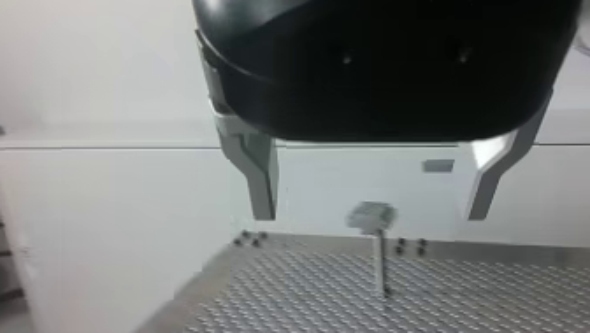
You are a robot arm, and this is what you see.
| the surface at (564, 176) depth | 1.1 meters |
| measured distance the surface at (564, 176) to the clip-topped post located at (378, 256) | 0.7 meters |
| nearer to lens (the clip-topped post located at (378, 256) / the surface at (18, 14)) | The clip-topped post located at (378, 256) |
| the surface at (417, 325) depth from viewpoint | 0.5 meters |
